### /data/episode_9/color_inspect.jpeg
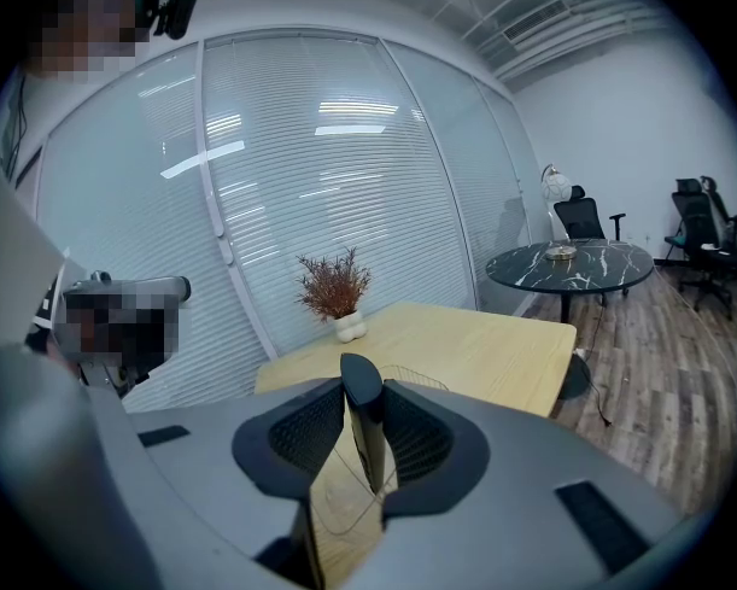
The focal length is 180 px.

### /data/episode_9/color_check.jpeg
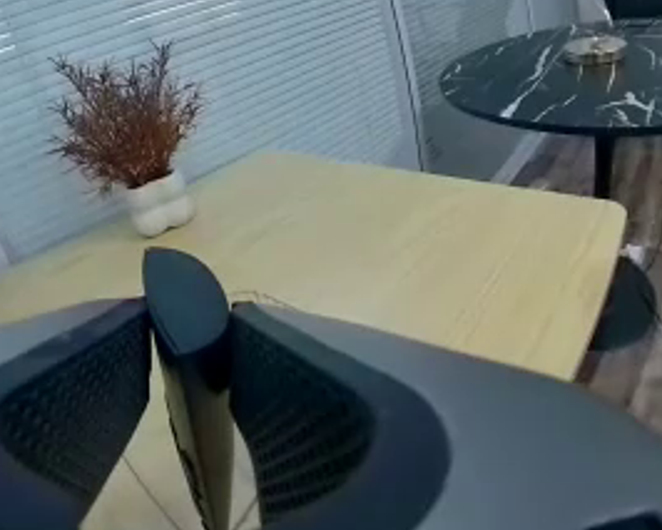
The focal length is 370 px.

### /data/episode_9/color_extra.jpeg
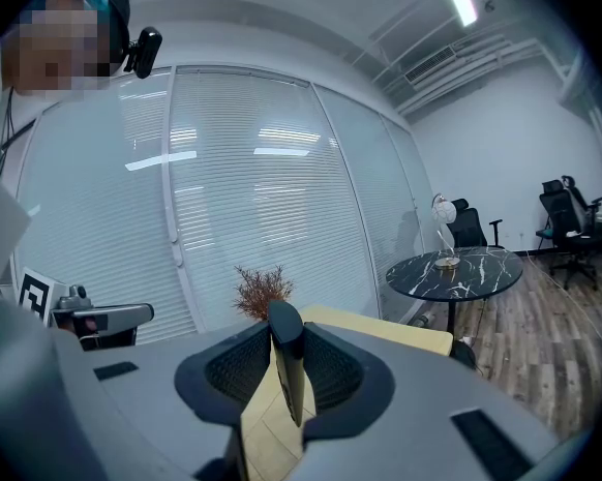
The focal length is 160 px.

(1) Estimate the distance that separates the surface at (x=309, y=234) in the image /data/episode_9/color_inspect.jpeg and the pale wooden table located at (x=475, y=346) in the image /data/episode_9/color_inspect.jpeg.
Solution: In the real scene, the surface at (x=309, y=234) in the image /data/episode_9/color_inspect.jpeg and the pale wooden table located at (x=475, y=346) in the image /data/episode_9/color_inspect.jpeg are separated by 61.2 cm, point to point.
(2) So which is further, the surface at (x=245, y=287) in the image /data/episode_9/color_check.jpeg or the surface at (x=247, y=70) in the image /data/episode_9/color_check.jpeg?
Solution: Between the surface at (x=245, y=287) in the image /data/episode_9/color_check.jpeg and the surface at (x=247, y=70) in the image /data/episode_9/color_check.jpeg, the one lying at greater depth is the surface at (x=247, y=70) in the image /data/episode_9/color_check.jpeg.
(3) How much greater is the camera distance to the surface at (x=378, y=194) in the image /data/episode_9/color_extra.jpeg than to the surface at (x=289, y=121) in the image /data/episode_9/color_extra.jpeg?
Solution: The distance from the camera to the surface at (x=378, y=194) in the image /data/episode_9/color_extra.jpeg exceeds that to the surface at (x=289, y=121) in the image /data/episode_9/color_extra.jpeg by 31.5 cm.
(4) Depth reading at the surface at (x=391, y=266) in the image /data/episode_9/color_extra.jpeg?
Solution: From where the picture was taken, the surface at (x=391, y=266) in the image /data/episode_9/color_extra.jpeg is about 118.3 cm away.
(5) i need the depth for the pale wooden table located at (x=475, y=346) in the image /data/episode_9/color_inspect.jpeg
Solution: Along the camera's viewing axis, the pale wooden table located at (x=475, y=346) in the image /data/episode_9/color_inspect.jpeg is 33.8 cm out.
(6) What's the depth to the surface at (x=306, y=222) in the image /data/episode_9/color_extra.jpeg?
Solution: The distance between the lens and the surface at (x=306, y=222) in the image /data/episode_9/color_extra.jpeg is 84.6 cm.
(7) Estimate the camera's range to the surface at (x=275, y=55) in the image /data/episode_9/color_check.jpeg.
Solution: Looking through the camera, the surface at (x=275, y=55) in the image /data/episode_9/color_check.jpeg is about 70.5 cm away.
